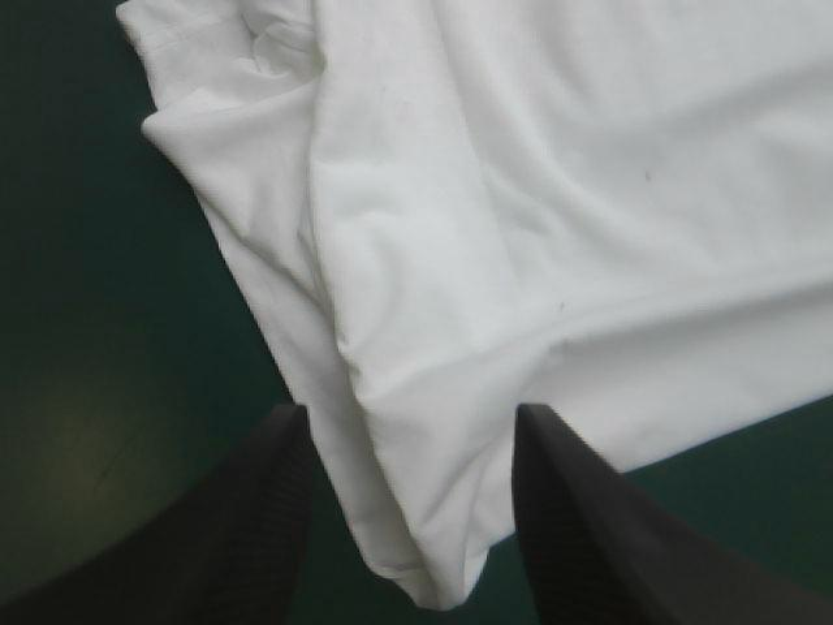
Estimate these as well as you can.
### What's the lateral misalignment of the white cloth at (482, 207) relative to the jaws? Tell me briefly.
Just about 0.032 m right.

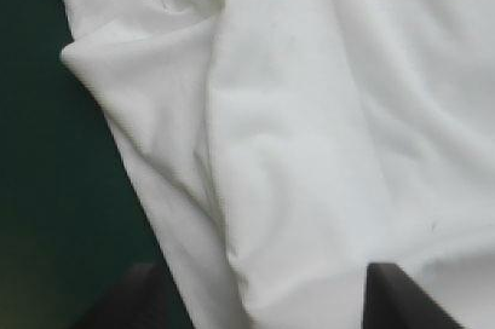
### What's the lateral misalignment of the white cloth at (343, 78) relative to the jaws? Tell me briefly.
Just about 0.040 m right.

